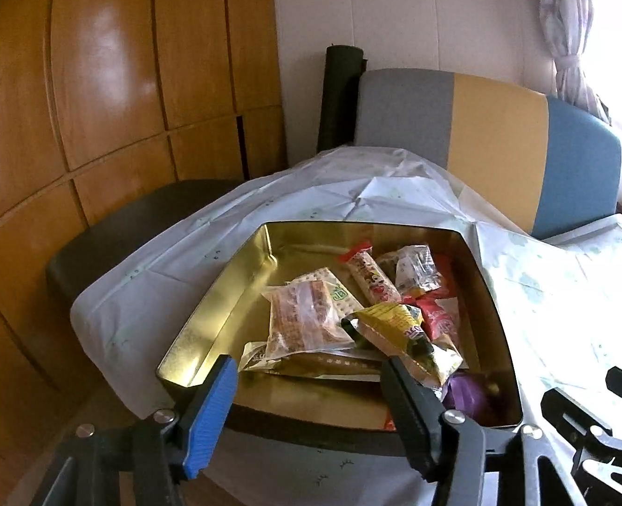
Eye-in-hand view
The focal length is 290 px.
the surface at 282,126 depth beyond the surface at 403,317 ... 121.6 centimetres
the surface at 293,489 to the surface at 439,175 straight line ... 96.8 centimetres
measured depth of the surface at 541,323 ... 26.3 centimetres
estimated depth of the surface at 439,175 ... 89.0 centimetres
